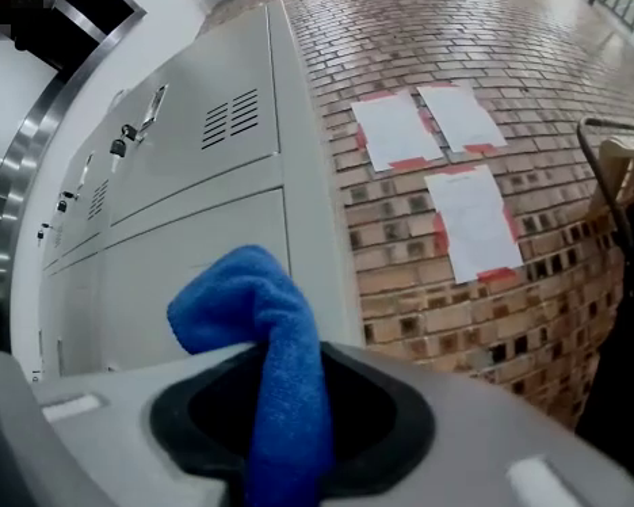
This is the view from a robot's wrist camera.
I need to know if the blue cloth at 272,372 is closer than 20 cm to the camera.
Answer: Yes
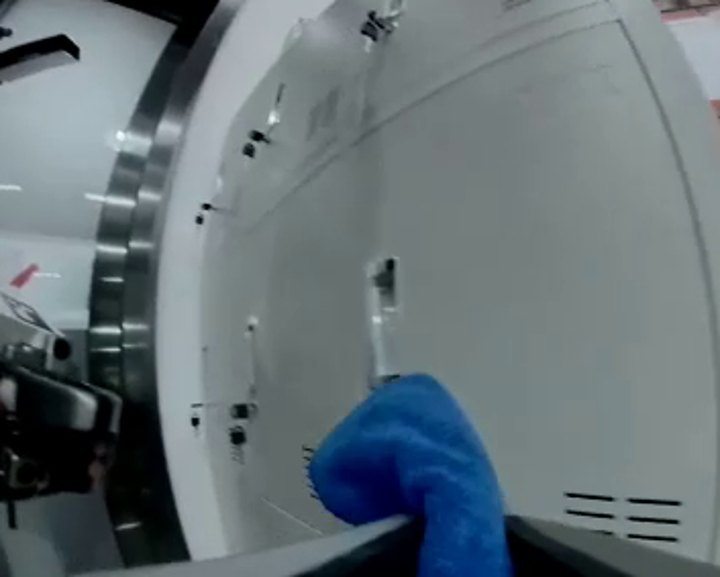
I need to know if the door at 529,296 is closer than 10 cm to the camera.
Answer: No
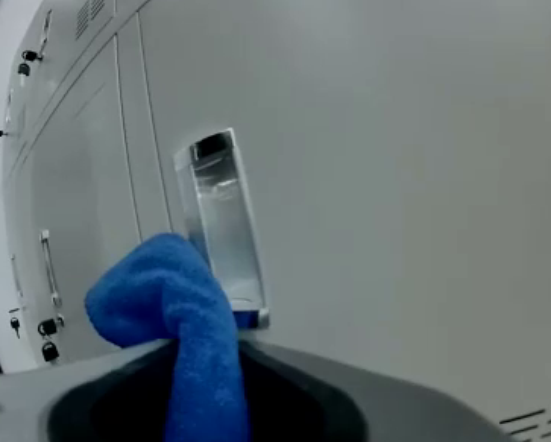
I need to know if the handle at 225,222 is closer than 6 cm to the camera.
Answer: No
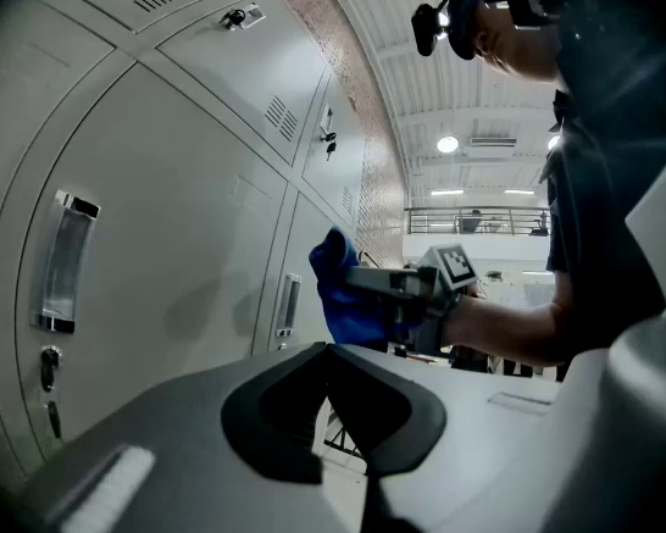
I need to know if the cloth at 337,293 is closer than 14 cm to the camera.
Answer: No
